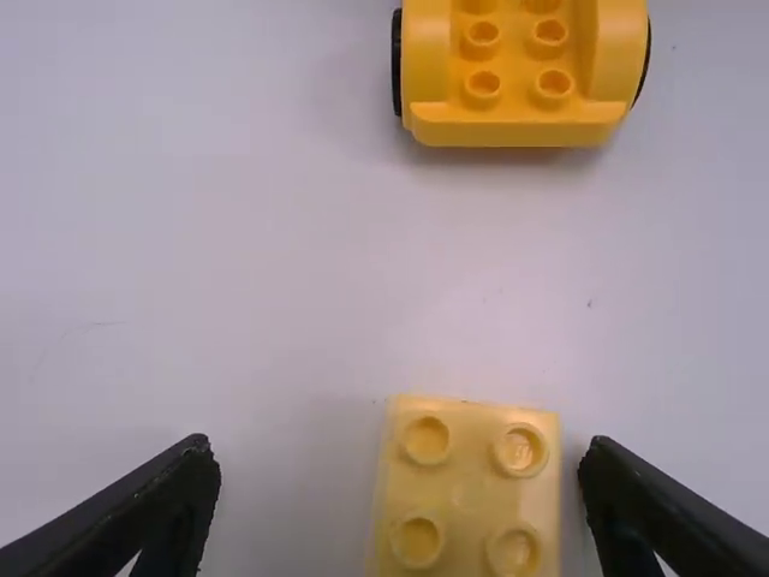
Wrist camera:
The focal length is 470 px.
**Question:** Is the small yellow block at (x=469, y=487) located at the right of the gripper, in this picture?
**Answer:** Yep.

